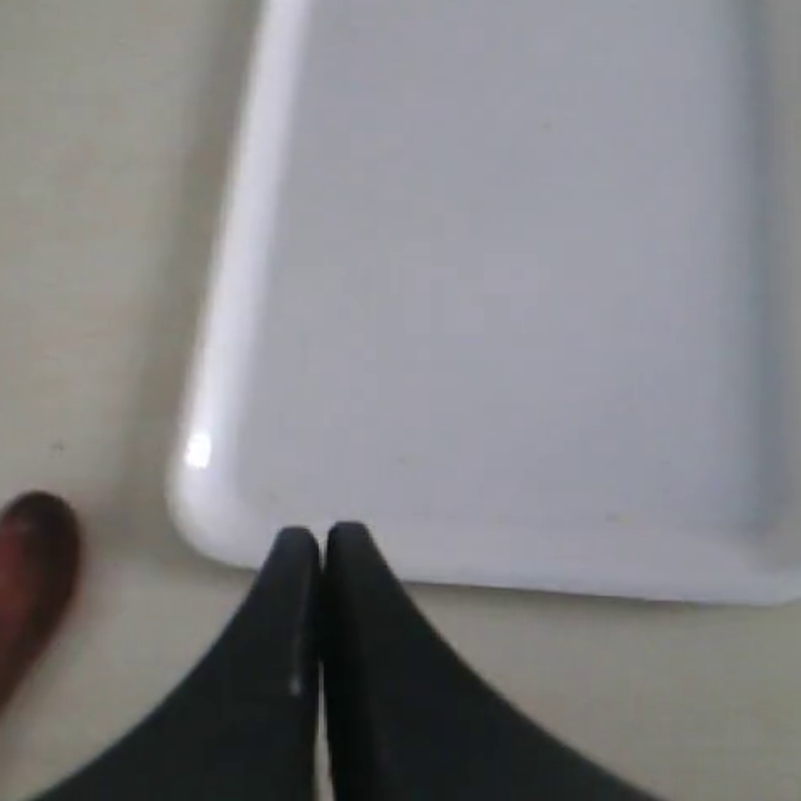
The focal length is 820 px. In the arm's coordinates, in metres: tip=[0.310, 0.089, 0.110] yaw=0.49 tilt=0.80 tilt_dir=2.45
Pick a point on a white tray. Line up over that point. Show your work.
White tray: pixel (526, 329)
Where the gripper would land: (470, 633)
Offset right in the picture: about 0.021 m
Offset up in the picture: about 0.091 m
Picture right, in the arm's axes = (cos(yaw), sin(yaw)) = (cos(0.49), sin(0.49)) = (0.882, 0.471)
Picture up, in the arm's axes = (-sin(yaw), cos(yaw)) = (-0.471, 0.882)
Move = offset right * picture right + offset up * picture up = 0.021 * (0.882, 0.471) + 0.091 * (-0.471, 0.882) = (-0.024, 0.090) m
Target = tip + move = (0.310, 0.089) + (-0.024, 0.090) = (0.286, 0.179) m
Length of the move = sqrt((-0.024)^2 + 0.090^2) = 0.093 m
Already lined up (within 0.02 m)? 0.093 >= 0.02, so no
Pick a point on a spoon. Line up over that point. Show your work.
Spoon: pixel (29, 583)
Where the gripper would land: (470, 633)
Offset right in the picture: about -0.140 m
Offset up in the picture: about 0.016 m
Picture right, in the arm's axes = (cos(yaw), sin(yaw)) = (cos(0.49), sin(0.49)) = (0.882, 0.471)
Picture up, in the arm's axes = (-sin(yaw), cos(yaw)) = (-0.471, 0.882)
Move = offset right * picture right + offset up * picture up = -0.140 * (0.882, 0.471) + 0.016 * (-0.471, 0.882) = (-0.131, -0.052) m
Target = tip + move = (0.310, 0.089) + (-0.131, -0.052) = (0.179, 0.037) m
Length of the move = sqrt((-0.131)^2 + (-0.052)^2) = 0.141 m
Already lined up (within 0.02 m)? 0.141 >= 0.02, so no
